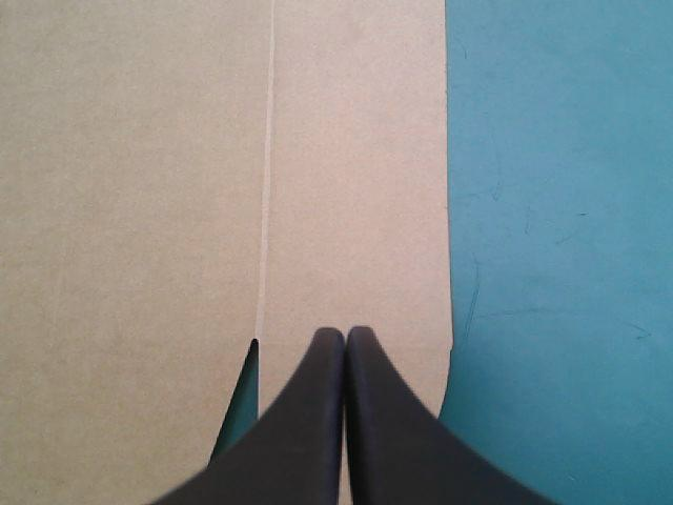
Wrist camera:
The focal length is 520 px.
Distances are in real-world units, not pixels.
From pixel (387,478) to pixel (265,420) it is 1 inch.
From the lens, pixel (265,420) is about 3 inches away.
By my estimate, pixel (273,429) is 3 inches from the camera.
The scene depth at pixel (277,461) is 3 inches.
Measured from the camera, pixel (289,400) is 3 inches away.
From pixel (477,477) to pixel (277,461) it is 1 inch.
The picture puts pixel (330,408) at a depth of 3 inches.
